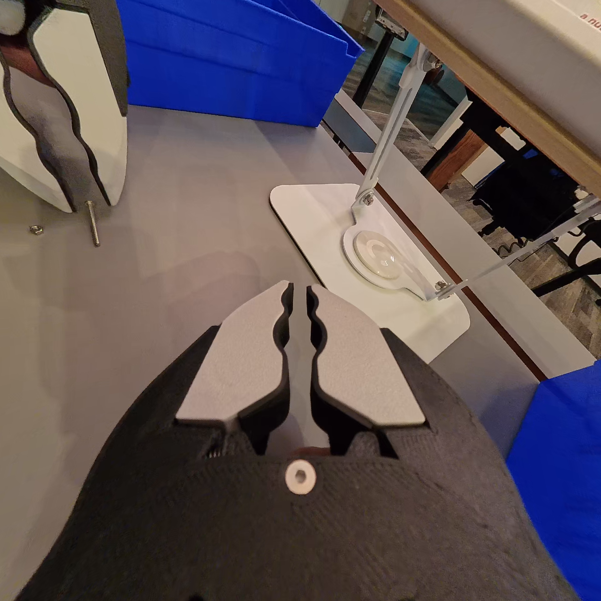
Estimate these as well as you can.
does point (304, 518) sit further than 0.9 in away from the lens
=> Yes
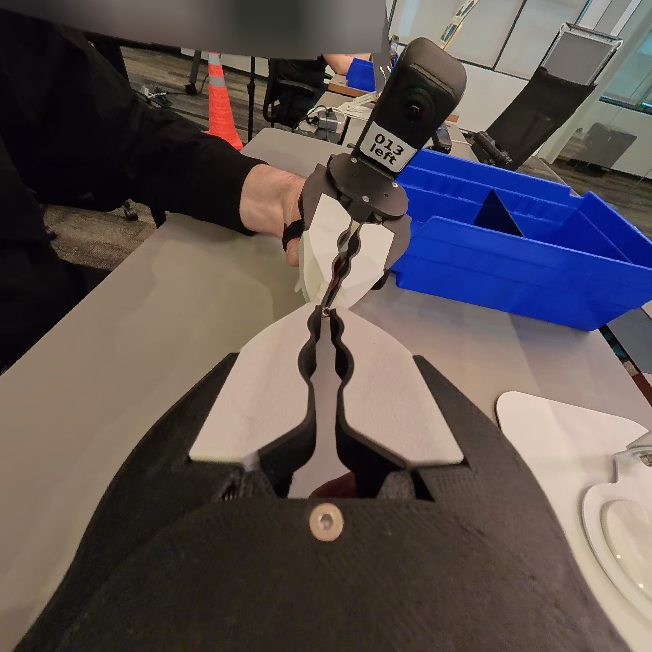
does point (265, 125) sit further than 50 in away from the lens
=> Yes
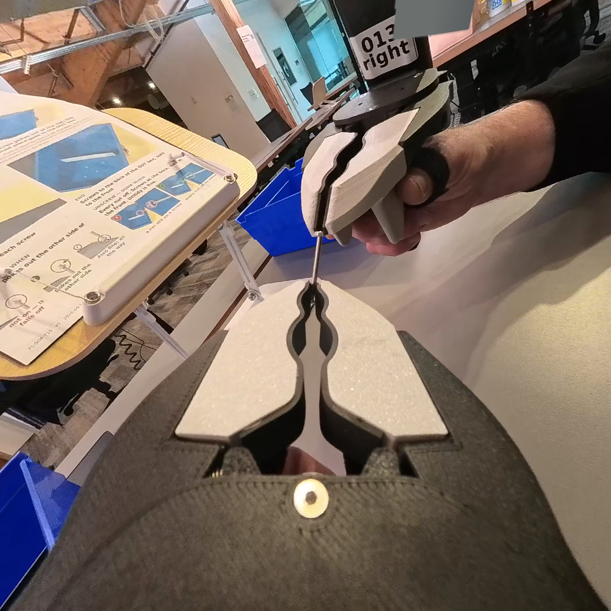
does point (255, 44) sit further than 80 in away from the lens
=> Yes
